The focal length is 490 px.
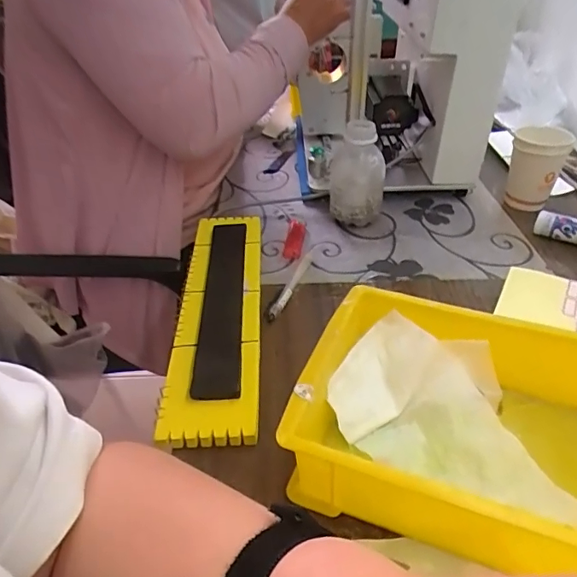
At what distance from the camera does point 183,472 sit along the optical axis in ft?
0.874

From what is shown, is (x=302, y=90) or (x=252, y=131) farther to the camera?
(x=252, y=131)

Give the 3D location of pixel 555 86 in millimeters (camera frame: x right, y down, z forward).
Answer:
(491, -372, 905)

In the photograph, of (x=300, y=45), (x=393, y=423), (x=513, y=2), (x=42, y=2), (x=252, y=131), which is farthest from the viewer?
(x=252, y=131)

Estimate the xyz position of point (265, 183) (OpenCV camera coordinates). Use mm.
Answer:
(-36, -169, 789)

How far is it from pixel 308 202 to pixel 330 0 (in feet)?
0.928

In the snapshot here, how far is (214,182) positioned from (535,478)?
599 millimetres

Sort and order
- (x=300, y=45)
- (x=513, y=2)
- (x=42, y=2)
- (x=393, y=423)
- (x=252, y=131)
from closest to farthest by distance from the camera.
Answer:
1. (x=393, y=423)
2. (x=513, y=2)
3. (x=42, y=2)
4. (x=300, y=45)
5. (x=252, y=131)

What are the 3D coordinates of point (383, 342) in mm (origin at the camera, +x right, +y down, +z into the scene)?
(81, 46, 418)

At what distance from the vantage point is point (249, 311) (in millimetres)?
496

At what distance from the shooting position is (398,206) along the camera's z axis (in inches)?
27.33

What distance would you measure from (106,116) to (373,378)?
0.469 meters

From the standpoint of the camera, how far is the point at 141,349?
2.555 feet

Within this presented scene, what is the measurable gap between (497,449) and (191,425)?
232 mm

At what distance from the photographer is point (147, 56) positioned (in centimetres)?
57.4

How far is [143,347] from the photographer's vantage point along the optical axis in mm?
775

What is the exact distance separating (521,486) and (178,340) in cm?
31.2

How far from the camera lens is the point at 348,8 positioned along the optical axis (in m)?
0.706

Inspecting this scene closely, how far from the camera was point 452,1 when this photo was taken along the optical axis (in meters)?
0.570

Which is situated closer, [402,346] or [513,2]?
[402,346]

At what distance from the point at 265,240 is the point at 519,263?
312 millimetres

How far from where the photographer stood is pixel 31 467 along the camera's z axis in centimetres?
22.4

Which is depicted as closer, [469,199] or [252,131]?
[469,199]
